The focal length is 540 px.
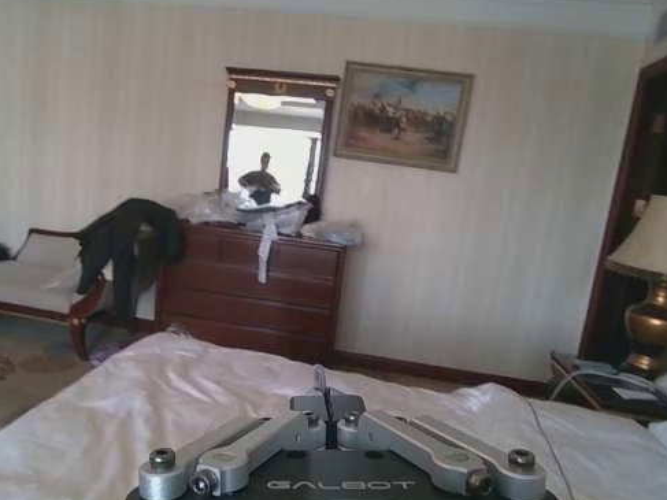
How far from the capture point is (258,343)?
3.292 metres

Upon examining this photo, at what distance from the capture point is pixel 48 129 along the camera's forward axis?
3.789m

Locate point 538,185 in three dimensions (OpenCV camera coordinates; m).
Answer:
(1.299, -0.404, 3.522)

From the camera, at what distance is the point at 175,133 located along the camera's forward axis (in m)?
3.706

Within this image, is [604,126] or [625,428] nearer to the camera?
[625,428]

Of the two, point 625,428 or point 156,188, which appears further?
point 156,188

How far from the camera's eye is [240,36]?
3602 mm

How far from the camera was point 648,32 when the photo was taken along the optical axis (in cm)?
335.1

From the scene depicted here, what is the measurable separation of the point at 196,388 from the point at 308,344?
1846 millimetres

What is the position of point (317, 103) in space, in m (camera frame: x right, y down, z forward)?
(-0.112, -0.951, 3.549)

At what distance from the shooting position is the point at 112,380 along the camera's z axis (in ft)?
4.618

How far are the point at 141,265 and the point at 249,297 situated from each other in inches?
27.04

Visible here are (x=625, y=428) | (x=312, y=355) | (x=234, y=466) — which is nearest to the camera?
(x=234, y=466)

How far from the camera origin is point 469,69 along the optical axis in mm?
3494

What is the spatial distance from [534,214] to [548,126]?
54.8 cm

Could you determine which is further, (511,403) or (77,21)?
(77,21)

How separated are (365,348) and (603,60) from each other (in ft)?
7.670

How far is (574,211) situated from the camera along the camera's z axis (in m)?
3.515

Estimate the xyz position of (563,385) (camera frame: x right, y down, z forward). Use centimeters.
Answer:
(90.5, 53.8, 214.5)

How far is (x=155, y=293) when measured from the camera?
3.344 m

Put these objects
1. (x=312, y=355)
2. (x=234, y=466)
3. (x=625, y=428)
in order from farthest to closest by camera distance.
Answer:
(x=312, y=355) > (x=625, y=428) > (x=234, y=466)

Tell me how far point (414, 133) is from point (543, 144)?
0.802 meters

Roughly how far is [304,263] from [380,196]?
764 millimetres
